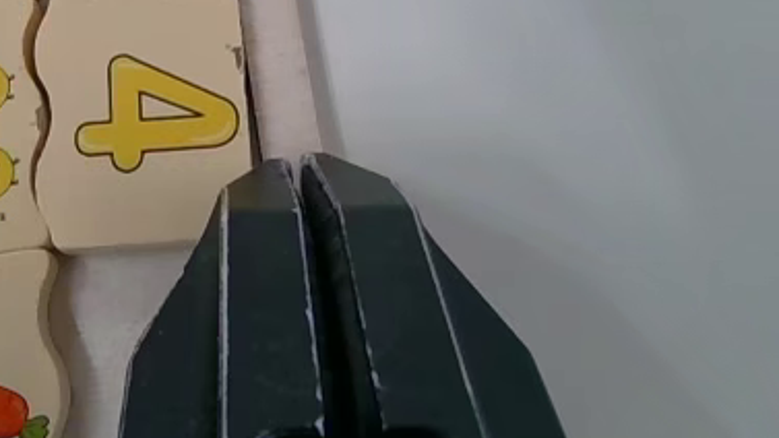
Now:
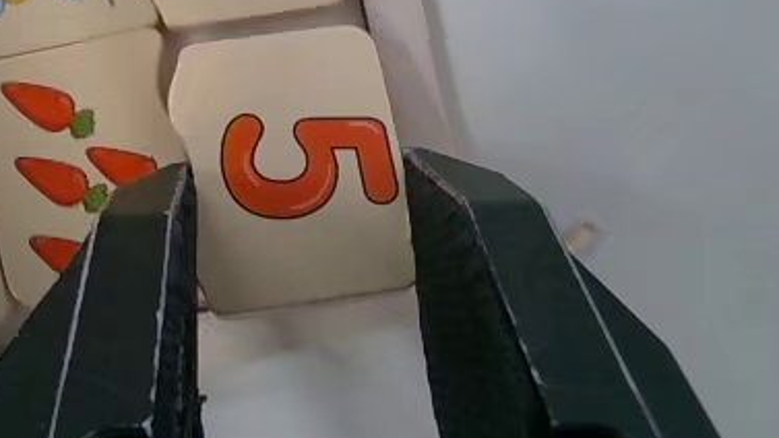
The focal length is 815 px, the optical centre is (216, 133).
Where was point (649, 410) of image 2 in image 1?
on the gripper
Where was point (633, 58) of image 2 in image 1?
[585, 321]
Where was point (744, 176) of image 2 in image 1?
out of view
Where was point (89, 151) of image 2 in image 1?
out of view
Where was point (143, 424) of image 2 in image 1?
on the gripper
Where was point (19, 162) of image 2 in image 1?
out of view
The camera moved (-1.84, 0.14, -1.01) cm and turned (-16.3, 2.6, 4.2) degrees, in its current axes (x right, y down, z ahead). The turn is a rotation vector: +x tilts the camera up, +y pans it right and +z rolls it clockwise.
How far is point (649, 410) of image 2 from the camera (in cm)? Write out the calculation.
Match in image 1: it moves with the camera, so can't triangulate
Estimated depth ≈ 6.0 cm
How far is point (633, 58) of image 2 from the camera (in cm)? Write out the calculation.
Match in image 1: (585, 321)
Lens distortion: small
Corrected for the turn = (585, 321) rotated by (16.3, -2.6, -4.2) degrees = (538, 60)
Disparity in x = 538 − 633 = -95 px
Pixels from centre = 538 − 216 = 322 px
Depth = (focal length × move right − pixels from centre × move ahead) ÷ disparity = (815 × (-1.84) − 322 × (-1.01)) ÷ (-95) = (-1499.6 − (-325.22)) ÷ (-95) = -1174.38 ÷ (-95) = 12.4 cm
